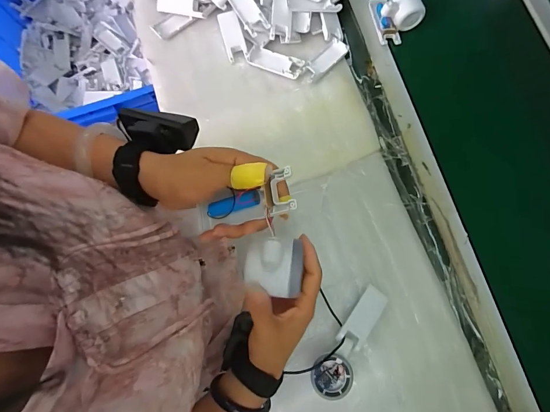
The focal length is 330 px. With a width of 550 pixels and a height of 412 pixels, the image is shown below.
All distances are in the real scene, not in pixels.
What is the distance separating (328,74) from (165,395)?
548mm

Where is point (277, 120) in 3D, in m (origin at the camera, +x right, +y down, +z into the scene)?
(0.007, -0.156, 0.607)

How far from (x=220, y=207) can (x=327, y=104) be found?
1.202 feet

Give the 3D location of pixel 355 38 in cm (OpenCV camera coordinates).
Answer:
(15.6, -32.4, 62.6)

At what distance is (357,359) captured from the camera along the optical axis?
493mm

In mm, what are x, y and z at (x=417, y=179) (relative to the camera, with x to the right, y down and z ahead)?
(249, -46, 553)

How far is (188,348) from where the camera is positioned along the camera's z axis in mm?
285

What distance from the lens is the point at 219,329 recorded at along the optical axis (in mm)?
420

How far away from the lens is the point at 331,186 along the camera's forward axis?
56.5 cm

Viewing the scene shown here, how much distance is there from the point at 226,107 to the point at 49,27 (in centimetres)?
60.9

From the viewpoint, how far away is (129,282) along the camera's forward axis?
27.2 cm

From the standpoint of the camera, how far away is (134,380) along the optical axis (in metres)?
0.255

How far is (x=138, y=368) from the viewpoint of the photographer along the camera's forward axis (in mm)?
261

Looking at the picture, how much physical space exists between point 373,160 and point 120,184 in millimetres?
398

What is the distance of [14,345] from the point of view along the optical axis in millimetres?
201

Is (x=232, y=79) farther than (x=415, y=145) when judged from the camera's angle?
Yes

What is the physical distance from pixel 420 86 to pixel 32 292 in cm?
83.1

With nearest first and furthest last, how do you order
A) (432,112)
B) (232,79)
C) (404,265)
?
(404,265), (232,79), (432,112)

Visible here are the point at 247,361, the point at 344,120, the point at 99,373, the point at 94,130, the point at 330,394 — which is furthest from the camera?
the point at 344,120

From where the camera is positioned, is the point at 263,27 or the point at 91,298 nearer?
the point at 91,298

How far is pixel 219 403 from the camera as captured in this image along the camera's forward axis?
35.6 cm

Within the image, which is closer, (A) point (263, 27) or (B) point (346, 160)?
(B) point (346, 160)

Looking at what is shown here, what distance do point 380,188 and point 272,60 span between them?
313mm
